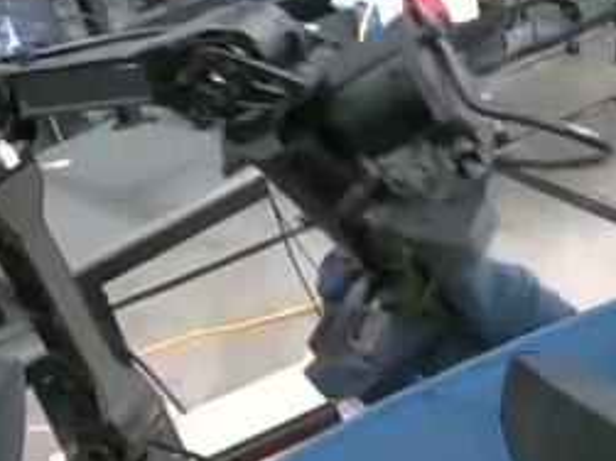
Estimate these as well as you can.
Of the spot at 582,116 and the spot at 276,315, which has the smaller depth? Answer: The spot at 276,315.
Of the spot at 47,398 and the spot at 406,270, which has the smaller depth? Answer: The spot at 406,270.
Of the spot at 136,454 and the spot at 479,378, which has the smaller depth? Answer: The spot at 479,378.
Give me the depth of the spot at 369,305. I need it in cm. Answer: 52.3 cm.
